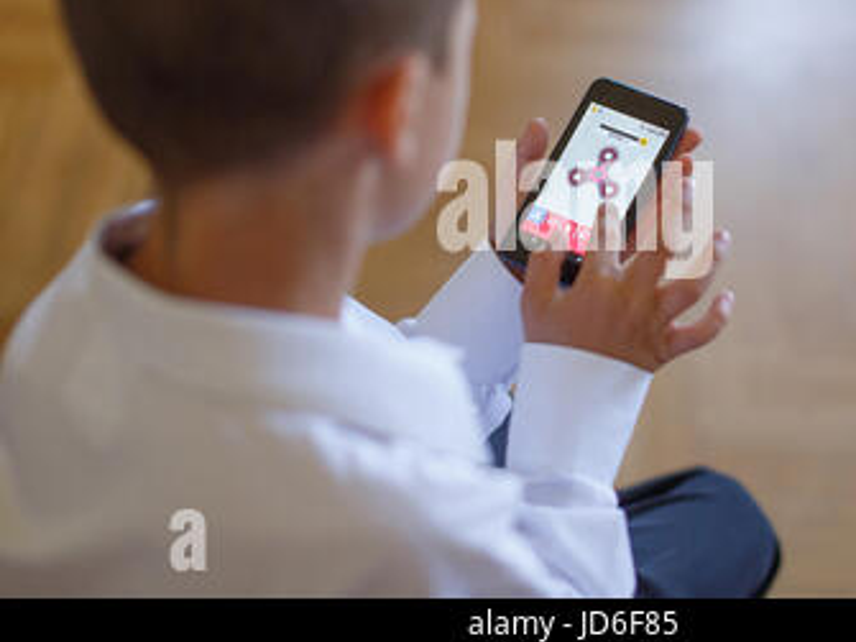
the black smartphone at [596, 170] depth estimate: 762 mm.
depth to point [405, 443]: 536 mm.
farther from lens, point [93, 323] or point [601, 147]: Point [601, 147].
lens-to-point [118, 231] distance: 580 mm.
estimated 3D distance, the black smartphone at [596, 170] to point [405, 443]: 264 mm.
point [93, 323] → point [601, 147] length: 316 mm.
